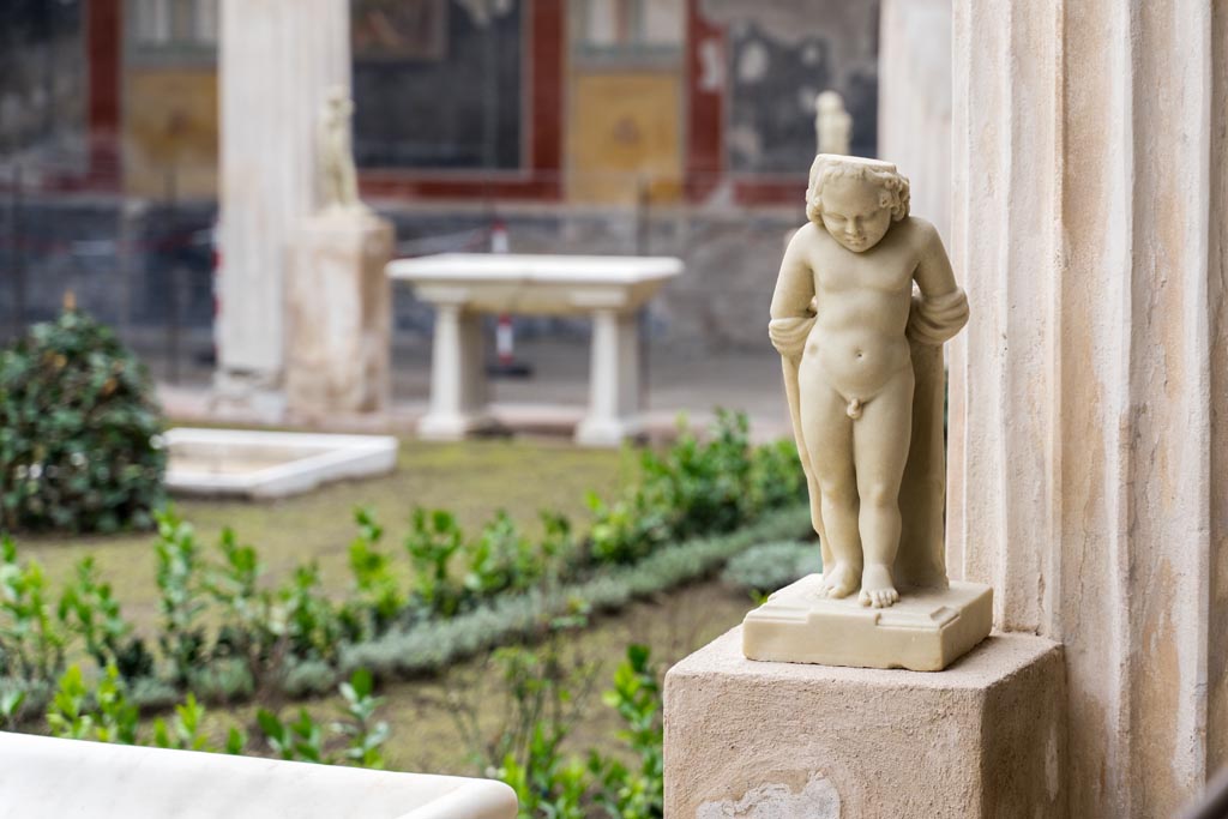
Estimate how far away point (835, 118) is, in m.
18.00
